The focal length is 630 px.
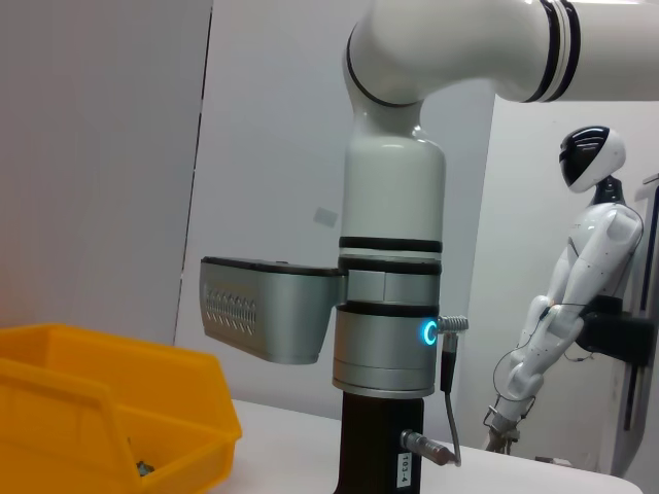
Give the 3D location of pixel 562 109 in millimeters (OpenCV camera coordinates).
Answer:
(929, -545, 2450)

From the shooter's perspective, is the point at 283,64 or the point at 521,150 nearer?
the point at 283,64

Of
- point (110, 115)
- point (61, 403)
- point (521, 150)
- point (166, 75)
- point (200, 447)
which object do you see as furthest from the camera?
point (521, 150)

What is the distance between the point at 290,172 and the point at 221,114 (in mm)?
129

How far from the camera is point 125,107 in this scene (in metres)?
0.705

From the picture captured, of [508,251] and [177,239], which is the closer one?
[177,239]

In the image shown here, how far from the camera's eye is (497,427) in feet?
6.319

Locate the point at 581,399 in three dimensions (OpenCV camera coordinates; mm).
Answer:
(958, 557, 2348)

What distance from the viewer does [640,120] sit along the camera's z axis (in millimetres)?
2381

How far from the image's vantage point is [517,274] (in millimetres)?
2461

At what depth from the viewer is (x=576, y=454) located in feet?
7.719

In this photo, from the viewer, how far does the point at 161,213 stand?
0.811m

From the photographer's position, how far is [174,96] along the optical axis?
2.644ft

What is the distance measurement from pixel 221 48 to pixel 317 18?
13.9 cm

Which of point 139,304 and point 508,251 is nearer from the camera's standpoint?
point 139,304

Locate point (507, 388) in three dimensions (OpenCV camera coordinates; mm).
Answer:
(568, 428, 1945)

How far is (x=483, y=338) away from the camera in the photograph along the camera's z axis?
2.492m

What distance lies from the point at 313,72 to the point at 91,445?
1.898 ft

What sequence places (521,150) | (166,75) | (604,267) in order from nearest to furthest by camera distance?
(166,75)
(604,267)
(521,150)

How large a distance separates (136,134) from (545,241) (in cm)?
201.5

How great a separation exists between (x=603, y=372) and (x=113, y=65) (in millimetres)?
2174

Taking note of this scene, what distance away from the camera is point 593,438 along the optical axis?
2.335 m

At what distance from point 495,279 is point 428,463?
1886mm
